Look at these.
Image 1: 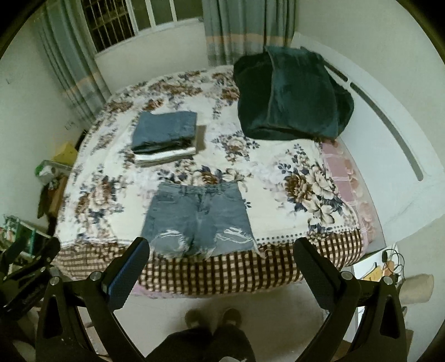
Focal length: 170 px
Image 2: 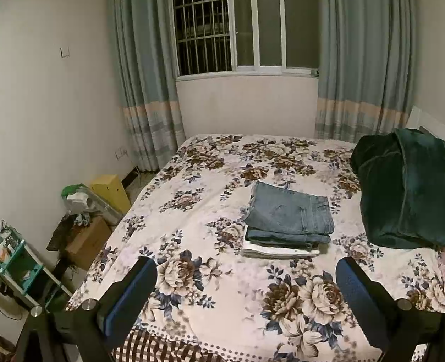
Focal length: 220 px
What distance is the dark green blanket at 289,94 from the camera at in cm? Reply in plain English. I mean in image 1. I'd estimate 72.4 cm.
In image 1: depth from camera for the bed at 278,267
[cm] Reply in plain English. It's 57.2 cm away.
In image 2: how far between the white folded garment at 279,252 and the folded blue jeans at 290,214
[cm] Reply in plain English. Estimated: 14.7 cm.
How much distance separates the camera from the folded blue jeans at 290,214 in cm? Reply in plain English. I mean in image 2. It's about 76.1 cm away.
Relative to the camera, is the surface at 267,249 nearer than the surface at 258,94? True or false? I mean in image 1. True.
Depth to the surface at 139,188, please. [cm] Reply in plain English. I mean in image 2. Estimated at 226.0 cm.
